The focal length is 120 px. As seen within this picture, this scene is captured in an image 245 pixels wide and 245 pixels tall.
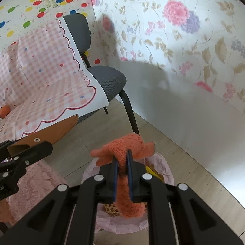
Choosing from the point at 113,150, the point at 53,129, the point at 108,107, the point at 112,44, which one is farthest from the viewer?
the point at 108,107

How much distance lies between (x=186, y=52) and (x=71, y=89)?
0.422 m

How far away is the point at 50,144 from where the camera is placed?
0.121 metres

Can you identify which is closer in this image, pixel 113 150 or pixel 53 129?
pixel 113 150

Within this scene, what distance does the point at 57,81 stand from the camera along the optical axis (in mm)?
497

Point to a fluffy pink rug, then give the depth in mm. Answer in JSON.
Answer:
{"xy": [39, 181], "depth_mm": 192}

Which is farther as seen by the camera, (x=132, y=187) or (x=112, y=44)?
(x=112, y=44)

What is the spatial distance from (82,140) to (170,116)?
61.1cm

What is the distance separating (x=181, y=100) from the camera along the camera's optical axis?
1.544ft

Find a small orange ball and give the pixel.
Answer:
(4,112)

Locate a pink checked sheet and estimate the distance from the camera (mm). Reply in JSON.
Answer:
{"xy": [45, 79], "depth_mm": 478}

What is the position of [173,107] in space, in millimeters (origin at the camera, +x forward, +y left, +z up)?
(542, -255, 76)

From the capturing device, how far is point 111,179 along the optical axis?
0.251 feet

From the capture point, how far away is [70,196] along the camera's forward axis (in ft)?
0.197

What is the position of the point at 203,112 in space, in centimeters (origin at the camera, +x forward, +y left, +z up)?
(39.3, -33.3, 4.4)

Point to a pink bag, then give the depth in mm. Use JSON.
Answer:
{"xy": [160, 166], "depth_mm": 322}

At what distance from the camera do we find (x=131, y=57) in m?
0.591

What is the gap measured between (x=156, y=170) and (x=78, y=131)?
0.715m

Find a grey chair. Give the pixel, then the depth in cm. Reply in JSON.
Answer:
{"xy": [109, 79], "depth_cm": 32.0}

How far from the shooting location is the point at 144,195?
2.51 inches

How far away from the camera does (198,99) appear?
15.16 inches

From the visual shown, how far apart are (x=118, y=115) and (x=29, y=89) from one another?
673 millimetres

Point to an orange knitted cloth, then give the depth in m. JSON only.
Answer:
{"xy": [126, 149], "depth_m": 0.114}
